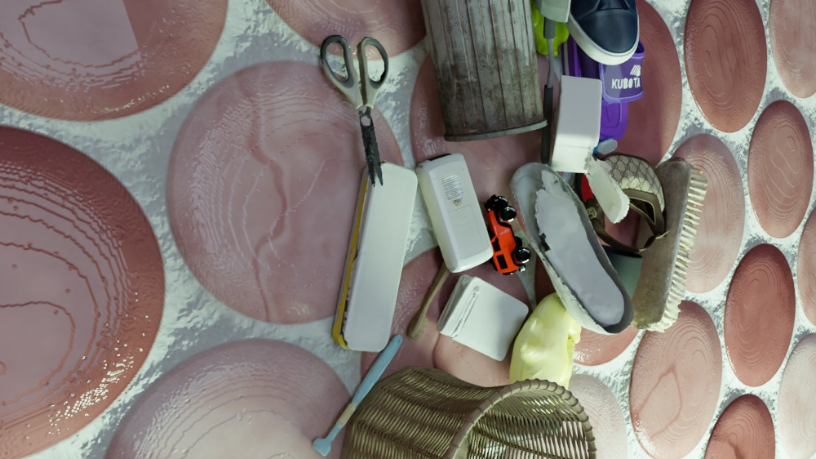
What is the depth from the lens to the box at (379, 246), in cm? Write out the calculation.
Edges: (395, 163), (357, 351)
Actual size parallel to the image plane ≈ 21.1 cm
Size in pixels = √((395 - 357)² + (351 - 163)²) = 192 px
Focal length ≈ 750 px
Depth = focal length · actual size / size in pixels = 750 · 21.1 / 192 = 82.4 cm
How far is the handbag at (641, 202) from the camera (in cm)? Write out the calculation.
Edges: (621, 153), (622, 253)
Actual size parallel to the image plane ≈ 14.2 cm
Size in pixels = √((622 - 621)² + (253 - 153)²) = 100 px
Depth = focal length · actual size / size in pixels = 750 · 14.2 / 100 = 106.5 cm
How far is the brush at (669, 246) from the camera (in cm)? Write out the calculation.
Edges: (685, 159), (653, 331)
Actual size parallel to the image plane ≈ 26.6 cm
Size in pixels = √((685 - 653)² + (331 - 159)²) = 175 px
Depth = focal length · actual size / size in pixels = 750 · 26.6 / 175 = 114.0 cm
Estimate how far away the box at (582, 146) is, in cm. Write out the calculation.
Edges: (575, 76), (609, 220)
Actual size parallel to the image plane ≈ 18.8 cm
Size in pixels = √((609 - 575)² + (220 - 76)²) = 148 px
Depth = focal length · actual size / size in pixels = 750 · 18.8 / 148 = 95.3 cm
